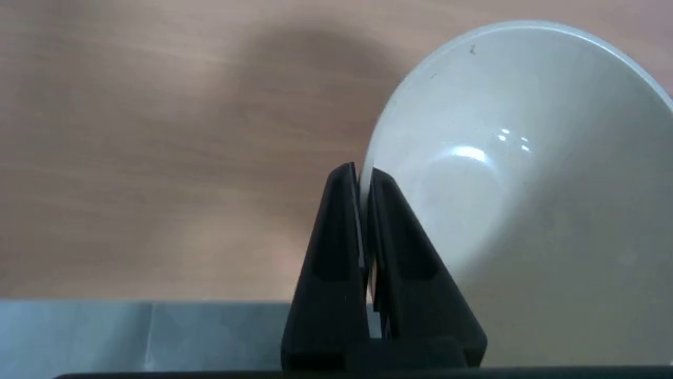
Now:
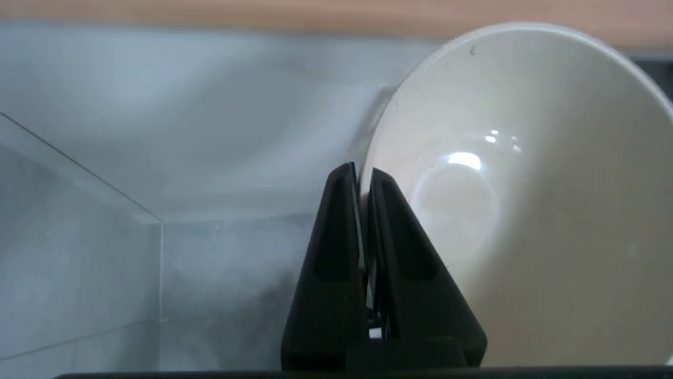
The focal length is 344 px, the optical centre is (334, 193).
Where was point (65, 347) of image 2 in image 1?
out of view
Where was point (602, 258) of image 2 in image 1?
out of view
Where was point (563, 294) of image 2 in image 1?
out of view
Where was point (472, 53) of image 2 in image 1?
moved
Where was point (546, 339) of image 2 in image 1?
out of view
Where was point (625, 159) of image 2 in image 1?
out of view
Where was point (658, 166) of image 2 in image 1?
out of view
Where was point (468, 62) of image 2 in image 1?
moved
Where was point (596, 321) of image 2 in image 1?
out of view
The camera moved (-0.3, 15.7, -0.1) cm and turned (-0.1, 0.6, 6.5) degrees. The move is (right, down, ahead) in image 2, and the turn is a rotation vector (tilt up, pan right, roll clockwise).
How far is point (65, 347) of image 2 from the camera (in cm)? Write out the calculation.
In image 1: out of view, so can't triangulate
Depth by eye ~ 42.7 cm
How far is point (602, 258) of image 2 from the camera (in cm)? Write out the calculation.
In image 1: out of view, so can't triangulate
Depth by eye ~ 16.0 cm
